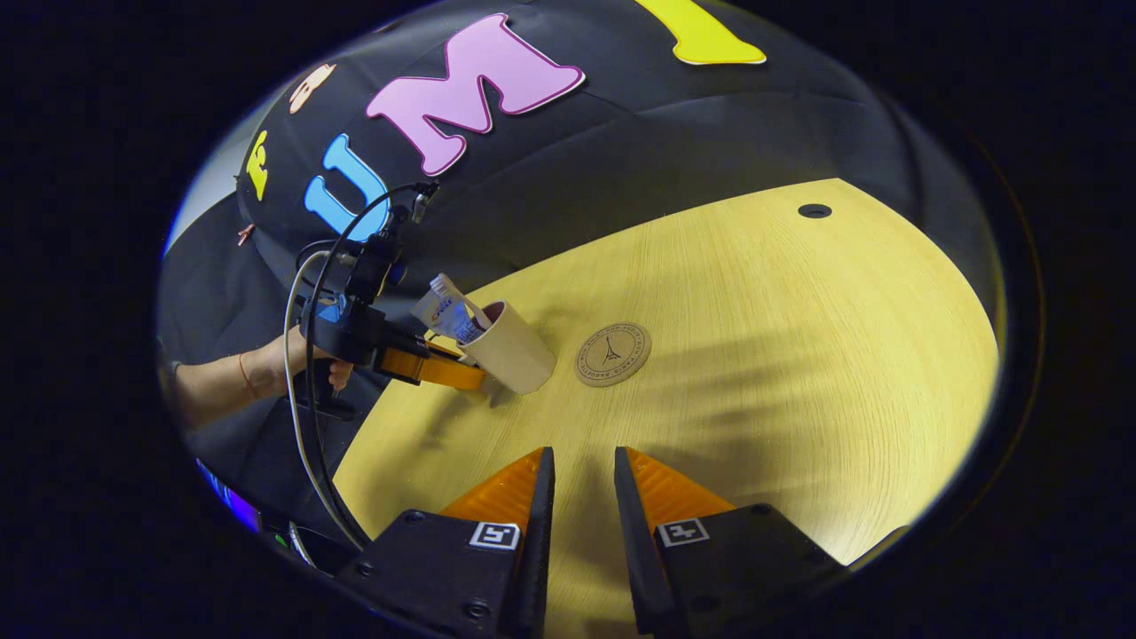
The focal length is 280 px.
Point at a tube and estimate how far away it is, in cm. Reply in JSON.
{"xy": [444, 311], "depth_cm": 27.6}
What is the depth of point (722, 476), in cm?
14.4
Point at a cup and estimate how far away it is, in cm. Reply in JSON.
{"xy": [519, 359], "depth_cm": 30.3}
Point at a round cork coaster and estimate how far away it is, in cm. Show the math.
Pixel: (612, 353)
Edge pixels: (577, 372), (649, 336)
Size in pixels = sqrt((649 - 577)^2 + (372 - 336)^2) = 80 px
Real size: about 8.9 cm
Distance = focal length * real size / size in pixels = 280 * 8.9 / 80 = 31.1 cm
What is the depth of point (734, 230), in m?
0.336
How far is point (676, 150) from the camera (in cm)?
34.8
